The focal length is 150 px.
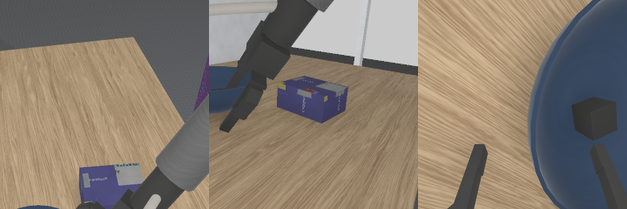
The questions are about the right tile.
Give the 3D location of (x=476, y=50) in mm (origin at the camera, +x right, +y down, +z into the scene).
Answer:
(-37, -44, 127)

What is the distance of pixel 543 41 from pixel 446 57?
84 mm

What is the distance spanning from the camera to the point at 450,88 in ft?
0.42

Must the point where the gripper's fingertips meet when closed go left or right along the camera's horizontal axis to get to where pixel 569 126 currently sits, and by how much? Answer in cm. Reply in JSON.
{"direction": "right", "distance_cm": 3.7}

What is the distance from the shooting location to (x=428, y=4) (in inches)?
4.40

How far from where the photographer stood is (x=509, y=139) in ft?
0.50

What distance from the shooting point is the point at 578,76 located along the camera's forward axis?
0.513 feet

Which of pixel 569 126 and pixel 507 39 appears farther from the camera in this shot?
pixel 569 126

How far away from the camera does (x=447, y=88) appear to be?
12.7 cm

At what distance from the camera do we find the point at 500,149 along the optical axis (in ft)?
0.50

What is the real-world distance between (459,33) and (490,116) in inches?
2.82

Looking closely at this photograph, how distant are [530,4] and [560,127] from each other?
0.392 ft

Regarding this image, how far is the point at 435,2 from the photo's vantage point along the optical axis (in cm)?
11.3

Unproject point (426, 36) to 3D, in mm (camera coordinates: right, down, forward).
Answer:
(-69, -49, 115)

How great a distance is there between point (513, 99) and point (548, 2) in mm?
93

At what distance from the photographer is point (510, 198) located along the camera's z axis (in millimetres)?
169

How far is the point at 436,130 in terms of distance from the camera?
0.13 m

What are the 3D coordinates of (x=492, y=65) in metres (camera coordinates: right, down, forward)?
(-0.025, -0.034, 0.133)

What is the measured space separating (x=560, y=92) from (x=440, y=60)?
10.8 cm

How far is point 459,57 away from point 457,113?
1.80 inches

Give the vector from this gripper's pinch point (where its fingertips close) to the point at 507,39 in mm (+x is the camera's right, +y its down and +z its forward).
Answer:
(-27, -95, -4)
